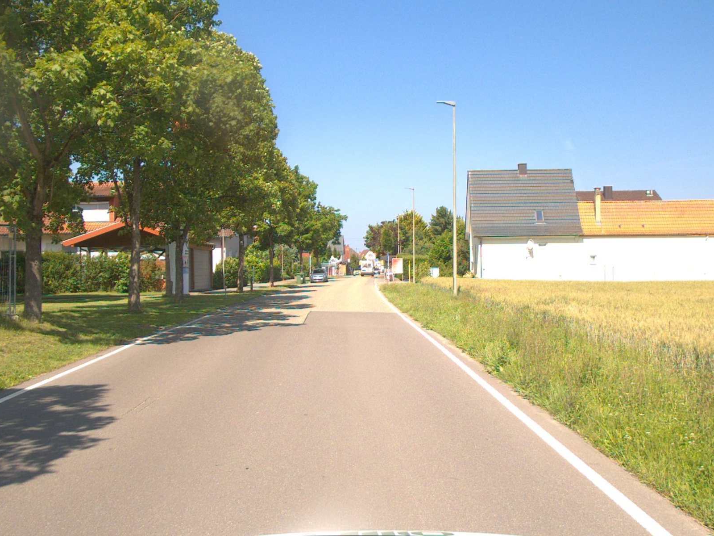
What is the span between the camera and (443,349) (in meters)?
13.2

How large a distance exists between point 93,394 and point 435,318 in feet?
37.7

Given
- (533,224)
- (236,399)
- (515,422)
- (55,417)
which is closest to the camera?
(515,422)

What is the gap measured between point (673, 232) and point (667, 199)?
11.9 feet

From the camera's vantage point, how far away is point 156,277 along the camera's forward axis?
4399cm

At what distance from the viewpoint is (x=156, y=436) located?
22.1 ft

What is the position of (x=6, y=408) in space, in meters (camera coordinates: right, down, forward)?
(-4.07, 1.55, 8.38)

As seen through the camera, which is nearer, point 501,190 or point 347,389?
point 347,389

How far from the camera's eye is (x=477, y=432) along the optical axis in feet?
22.1

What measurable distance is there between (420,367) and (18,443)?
19.6 feet

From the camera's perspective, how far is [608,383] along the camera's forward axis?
27.3ft

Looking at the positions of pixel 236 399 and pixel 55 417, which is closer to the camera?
pixel 55 417

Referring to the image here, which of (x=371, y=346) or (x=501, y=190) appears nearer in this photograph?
(x=371, y=346)

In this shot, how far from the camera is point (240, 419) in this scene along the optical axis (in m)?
7.33

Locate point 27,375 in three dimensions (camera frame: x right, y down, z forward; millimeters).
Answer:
(-4910, 1528, 10775)

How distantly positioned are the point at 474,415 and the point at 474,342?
214 inches

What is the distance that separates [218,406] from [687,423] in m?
4.75

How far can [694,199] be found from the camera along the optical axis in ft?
210

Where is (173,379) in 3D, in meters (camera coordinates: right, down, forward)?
(-2.55, 1.48, 10.05)

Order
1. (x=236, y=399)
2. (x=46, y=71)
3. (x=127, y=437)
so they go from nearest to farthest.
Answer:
(x=127, y=437)
(x=236, y=399)
(x=46, y=71)

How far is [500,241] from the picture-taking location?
62821mm

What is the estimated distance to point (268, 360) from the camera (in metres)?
11.7

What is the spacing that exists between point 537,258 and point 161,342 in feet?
170
